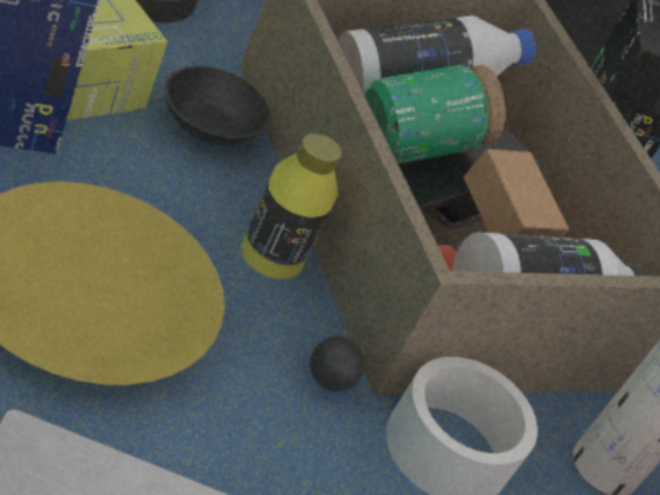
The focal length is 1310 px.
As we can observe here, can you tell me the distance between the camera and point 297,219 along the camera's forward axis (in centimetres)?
96.8

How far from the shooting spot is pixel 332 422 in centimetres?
92.2

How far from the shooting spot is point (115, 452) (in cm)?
81.9

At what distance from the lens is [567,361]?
39.45 inches

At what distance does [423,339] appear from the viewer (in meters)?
0.922

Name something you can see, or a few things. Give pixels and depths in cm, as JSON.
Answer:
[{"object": "bottle", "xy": [293, 208], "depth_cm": 96.2}, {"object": "can", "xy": [652, 412], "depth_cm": 90.9}, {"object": "bowl", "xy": [215, 106], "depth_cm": 113.1}]

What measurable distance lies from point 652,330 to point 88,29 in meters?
0.476

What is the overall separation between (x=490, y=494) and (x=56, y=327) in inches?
12.66

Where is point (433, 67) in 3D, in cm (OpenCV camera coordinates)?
(8.6, -15.1, 111.2)

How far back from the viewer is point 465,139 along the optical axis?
1.061 metres

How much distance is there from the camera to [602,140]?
3.699 feet

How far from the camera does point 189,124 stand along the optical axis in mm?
1063

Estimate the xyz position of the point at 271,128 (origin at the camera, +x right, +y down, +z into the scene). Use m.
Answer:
(-0.051, -0.102, 1.130)
